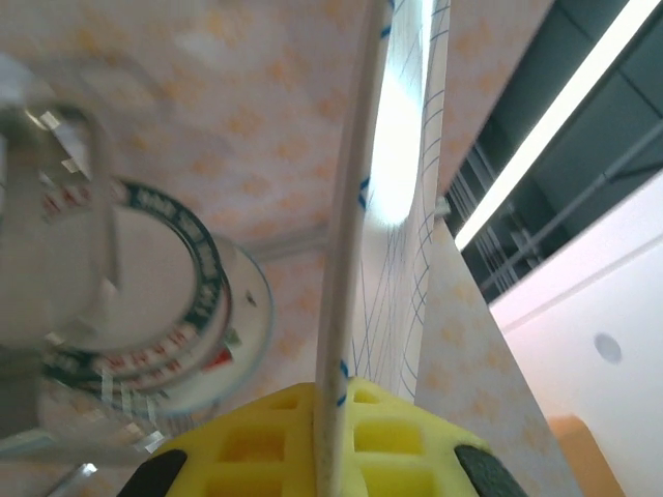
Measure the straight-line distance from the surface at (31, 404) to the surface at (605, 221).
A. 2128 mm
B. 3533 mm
A.
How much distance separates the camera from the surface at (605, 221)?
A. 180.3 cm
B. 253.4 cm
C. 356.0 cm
A.
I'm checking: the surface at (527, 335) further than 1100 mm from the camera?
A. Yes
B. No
A.
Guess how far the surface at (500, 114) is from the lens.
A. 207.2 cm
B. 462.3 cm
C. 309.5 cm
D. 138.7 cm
C.
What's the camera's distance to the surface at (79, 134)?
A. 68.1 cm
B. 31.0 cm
B.
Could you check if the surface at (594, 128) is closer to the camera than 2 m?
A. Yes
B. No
B.
